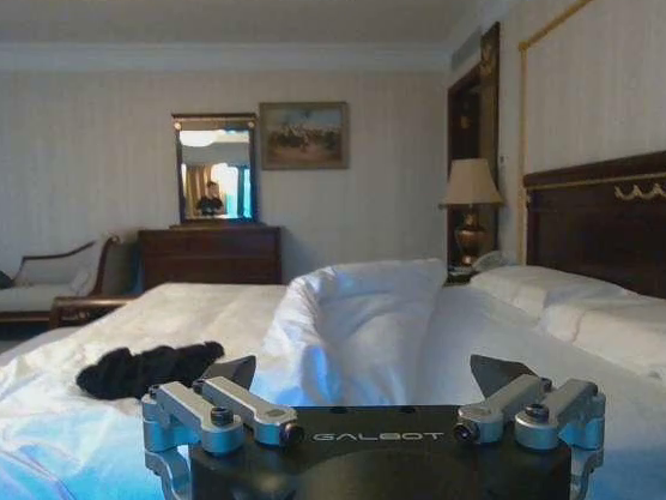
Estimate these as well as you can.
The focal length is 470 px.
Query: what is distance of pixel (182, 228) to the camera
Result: Depth: 3.94 metres.
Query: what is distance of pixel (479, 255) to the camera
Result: Depth: 3.19 metres.
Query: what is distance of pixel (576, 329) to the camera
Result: Depth: 1.46 metres.
